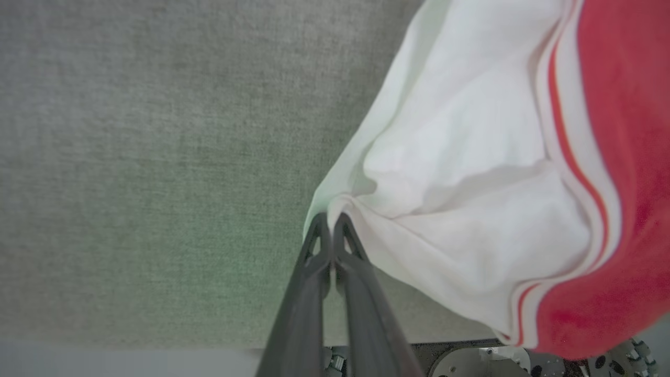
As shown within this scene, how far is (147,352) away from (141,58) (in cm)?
15.6

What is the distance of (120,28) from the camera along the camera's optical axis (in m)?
0.110

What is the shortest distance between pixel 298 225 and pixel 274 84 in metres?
0.068

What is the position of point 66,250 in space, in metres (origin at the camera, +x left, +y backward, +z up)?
(0.141, -0.127, -0.035)

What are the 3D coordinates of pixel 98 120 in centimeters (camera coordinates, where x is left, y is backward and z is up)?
(11.2, -11.7, 3.0)

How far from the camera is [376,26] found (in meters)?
0.112

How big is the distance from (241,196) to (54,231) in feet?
0.333

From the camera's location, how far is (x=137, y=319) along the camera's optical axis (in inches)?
5.36

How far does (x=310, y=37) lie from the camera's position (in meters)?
0.111

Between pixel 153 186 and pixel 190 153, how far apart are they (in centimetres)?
2.6

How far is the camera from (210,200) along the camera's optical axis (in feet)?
0.407

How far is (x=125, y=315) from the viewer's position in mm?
135

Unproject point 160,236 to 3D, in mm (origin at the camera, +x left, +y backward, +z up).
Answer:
(88, -128, -27)

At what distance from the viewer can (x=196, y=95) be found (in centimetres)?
11.5

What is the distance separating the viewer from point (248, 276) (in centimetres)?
13.4

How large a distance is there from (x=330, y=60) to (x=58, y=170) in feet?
0.471

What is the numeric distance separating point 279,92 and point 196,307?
4.83 inches

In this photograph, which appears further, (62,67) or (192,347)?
(192,347)

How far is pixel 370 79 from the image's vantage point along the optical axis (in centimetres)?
11.6
